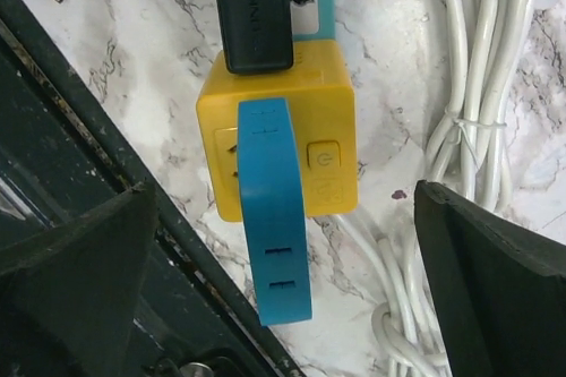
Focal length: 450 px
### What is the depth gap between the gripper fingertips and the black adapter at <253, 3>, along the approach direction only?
0.06 meters

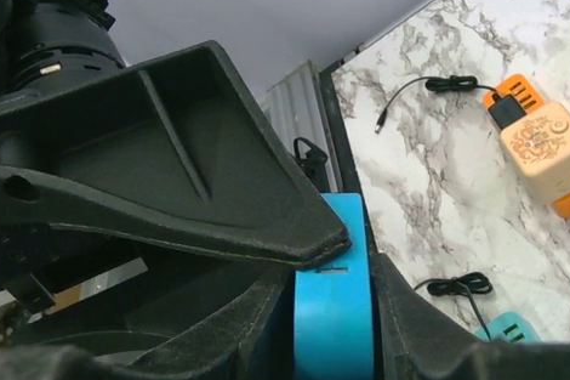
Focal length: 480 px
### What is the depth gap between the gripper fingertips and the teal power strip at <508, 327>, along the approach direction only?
0.09 meters

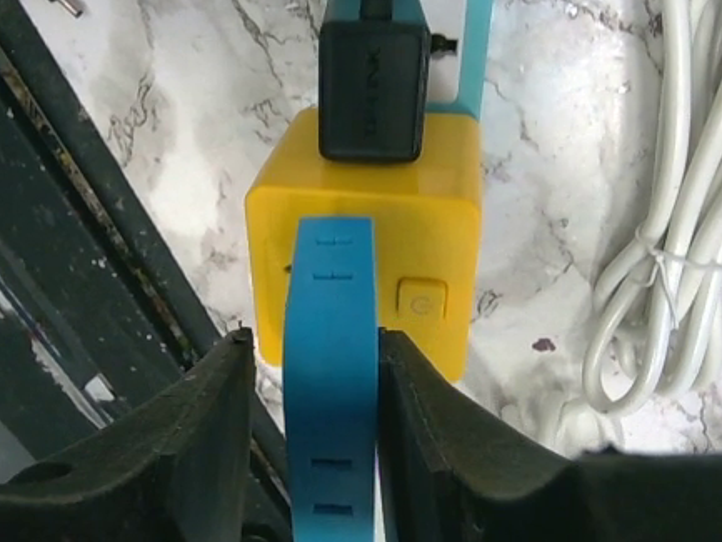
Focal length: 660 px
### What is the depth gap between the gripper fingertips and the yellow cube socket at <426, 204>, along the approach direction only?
0.03 meters

